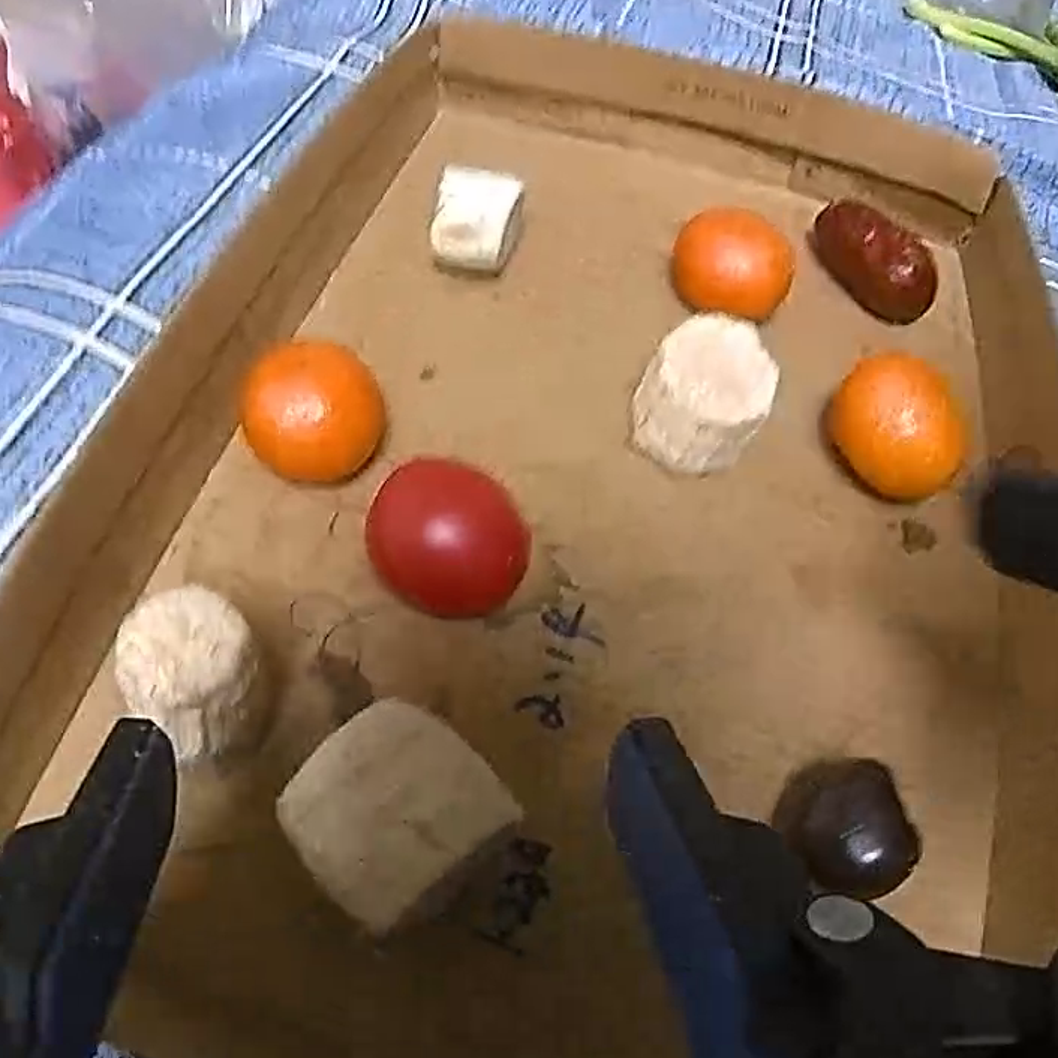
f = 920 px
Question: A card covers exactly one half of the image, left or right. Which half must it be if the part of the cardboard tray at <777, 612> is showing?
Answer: left

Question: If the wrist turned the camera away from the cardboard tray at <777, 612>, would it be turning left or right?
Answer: left

